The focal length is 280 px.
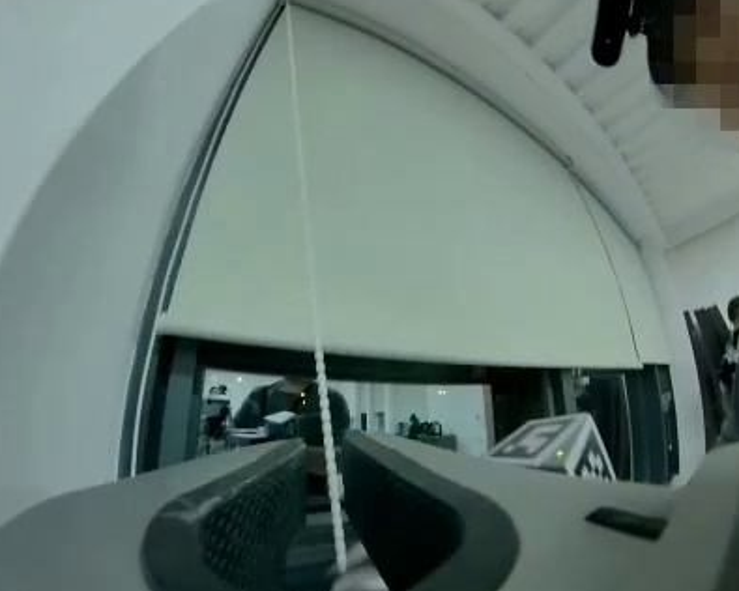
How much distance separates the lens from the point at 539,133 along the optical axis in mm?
1263

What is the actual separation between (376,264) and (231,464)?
34.7 cm

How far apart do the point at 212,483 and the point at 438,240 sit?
488 mm

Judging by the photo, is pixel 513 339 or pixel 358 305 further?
pixel 513 339

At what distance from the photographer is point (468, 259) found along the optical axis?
20.45 inches

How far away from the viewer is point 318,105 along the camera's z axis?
0.486 meters

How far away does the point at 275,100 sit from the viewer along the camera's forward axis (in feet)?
1.428

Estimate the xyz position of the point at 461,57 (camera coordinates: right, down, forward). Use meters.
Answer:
(0.406, -0.955, 0.945)

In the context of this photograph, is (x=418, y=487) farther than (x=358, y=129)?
No

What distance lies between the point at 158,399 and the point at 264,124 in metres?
0.436

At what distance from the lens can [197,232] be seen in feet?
0.920

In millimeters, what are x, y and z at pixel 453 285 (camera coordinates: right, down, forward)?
(140, -17, 468)

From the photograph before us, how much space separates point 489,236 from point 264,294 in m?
0.494

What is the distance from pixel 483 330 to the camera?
467mm

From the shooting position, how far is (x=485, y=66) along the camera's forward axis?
3.238 ft

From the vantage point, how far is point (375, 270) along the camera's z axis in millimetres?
393

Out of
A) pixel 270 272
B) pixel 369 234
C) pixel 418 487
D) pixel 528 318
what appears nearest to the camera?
pixel 418 487

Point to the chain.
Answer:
(324, 399)
